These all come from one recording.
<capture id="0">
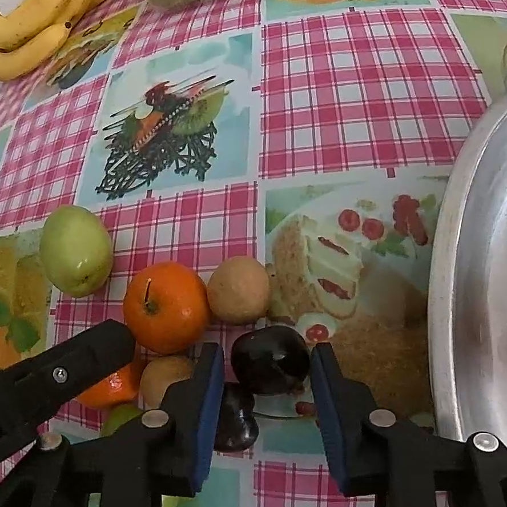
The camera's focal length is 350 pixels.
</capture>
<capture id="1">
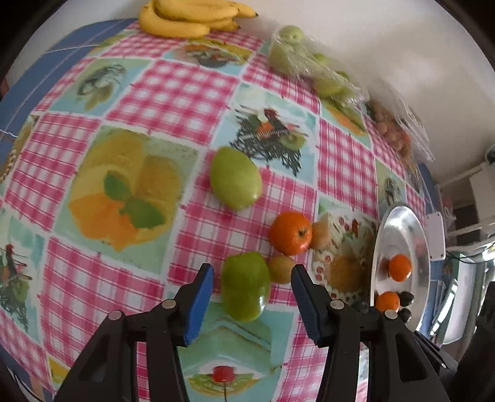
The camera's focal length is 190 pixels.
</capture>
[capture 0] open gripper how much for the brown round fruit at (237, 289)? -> Something like 1.0 inches.
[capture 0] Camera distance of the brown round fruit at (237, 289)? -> Estimated at 5.1 inches.
